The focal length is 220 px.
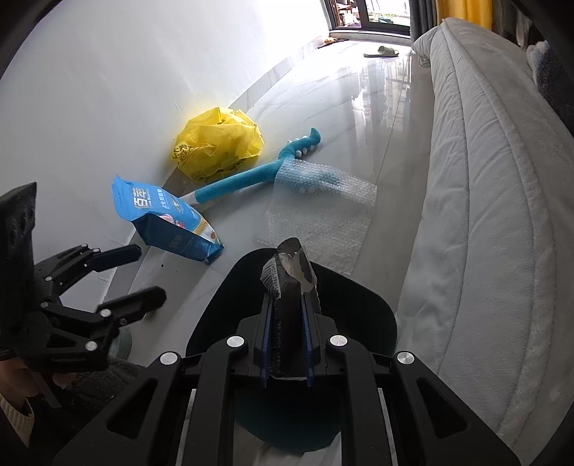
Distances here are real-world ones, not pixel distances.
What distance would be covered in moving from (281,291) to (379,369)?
0.066 metres

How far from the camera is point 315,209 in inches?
24.04

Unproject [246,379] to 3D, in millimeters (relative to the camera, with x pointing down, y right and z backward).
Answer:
(46, -14, -62)

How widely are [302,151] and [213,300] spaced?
0.596 m

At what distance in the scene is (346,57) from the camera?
101.1 cm

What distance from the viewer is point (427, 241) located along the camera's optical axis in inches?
8.88

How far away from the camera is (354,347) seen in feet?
0.235

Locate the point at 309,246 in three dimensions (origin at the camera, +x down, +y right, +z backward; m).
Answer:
(0.012, 0.059, -0.575)

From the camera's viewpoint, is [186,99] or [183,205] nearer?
[183,205]

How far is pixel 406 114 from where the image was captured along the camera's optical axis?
67.7 centimetres

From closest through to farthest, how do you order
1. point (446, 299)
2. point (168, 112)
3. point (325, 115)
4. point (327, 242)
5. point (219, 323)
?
point (446, 299), point (219, 323), point (327, 242), point (168, 112), point (325, 115)

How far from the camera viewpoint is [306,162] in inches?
25.07

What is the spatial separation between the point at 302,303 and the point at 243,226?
577 mm

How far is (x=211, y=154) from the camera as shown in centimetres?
67.8

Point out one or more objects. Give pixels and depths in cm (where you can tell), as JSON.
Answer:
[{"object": "blue printed snack pouch", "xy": [169, 222], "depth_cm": 46.1}, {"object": "crumpled yellow plastic bag", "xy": [219, 142], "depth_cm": 67.8}, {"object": "dark teal plastic bin", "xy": [362, 298], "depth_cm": 22.6}, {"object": "pale quilted cover", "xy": [484, 215]}]

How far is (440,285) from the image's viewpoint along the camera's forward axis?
0.146m

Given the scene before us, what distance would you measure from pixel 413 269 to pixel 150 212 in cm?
51.5

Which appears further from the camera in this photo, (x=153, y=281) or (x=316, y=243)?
(x=153, y=281)
